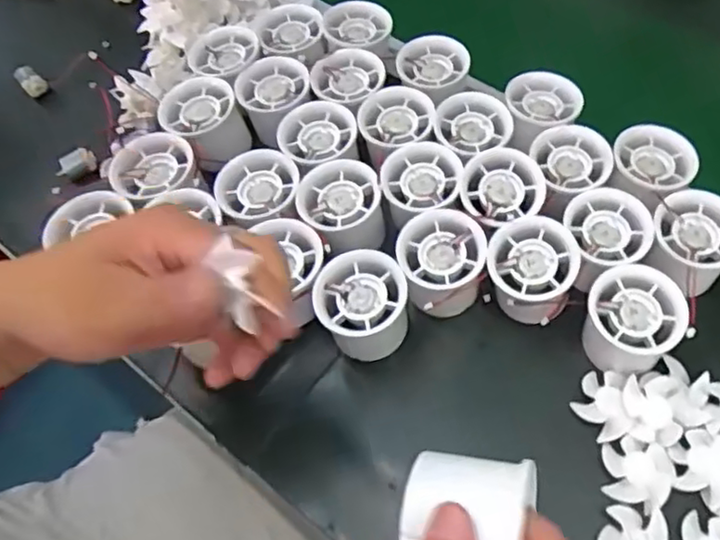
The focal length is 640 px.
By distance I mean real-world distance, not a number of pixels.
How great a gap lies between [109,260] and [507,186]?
0.808 ft

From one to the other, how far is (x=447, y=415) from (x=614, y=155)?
20.8cm

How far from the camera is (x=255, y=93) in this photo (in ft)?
1.618

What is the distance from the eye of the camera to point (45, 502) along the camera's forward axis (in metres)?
0.527

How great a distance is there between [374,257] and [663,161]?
0.703ft

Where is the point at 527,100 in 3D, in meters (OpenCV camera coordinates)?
(0.126, -0.128, 0.457)

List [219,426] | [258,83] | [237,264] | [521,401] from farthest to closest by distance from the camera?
[258,83] → [219,426] → [521,401] → [237,264]

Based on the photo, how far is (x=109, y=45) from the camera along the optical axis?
0.593m

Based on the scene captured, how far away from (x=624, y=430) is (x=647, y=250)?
11.1 cm

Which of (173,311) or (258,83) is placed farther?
(258,83)

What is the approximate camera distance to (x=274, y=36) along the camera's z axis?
516mm

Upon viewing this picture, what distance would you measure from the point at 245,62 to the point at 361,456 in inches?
11.99

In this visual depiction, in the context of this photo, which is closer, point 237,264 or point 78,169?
point 237,264

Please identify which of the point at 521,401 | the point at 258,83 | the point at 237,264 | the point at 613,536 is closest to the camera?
the point at 237,264

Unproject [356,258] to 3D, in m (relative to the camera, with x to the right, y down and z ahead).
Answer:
(-0.001, -0.009, 0.410)

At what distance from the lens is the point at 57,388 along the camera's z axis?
3.490 ft

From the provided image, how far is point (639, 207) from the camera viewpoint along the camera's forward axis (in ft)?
1.297

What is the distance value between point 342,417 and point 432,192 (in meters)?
0.159

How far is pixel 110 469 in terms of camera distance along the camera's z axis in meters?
0.533

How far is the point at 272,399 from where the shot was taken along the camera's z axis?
1.448 ft

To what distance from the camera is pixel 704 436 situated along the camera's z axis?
1.187 ft

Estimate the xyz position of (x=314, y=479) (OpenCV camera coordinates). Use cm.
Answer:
(-2.6, 12.8, 42.4)

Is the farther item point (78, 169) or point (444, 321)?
point (78, 169)
